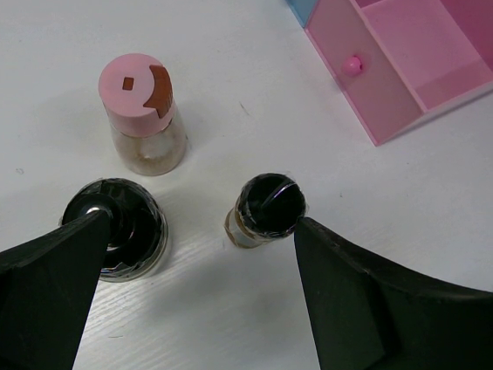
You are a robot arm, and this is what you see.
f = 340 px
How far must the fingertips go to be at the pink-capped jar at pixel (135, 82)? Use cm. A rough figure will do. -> 12 centimeters
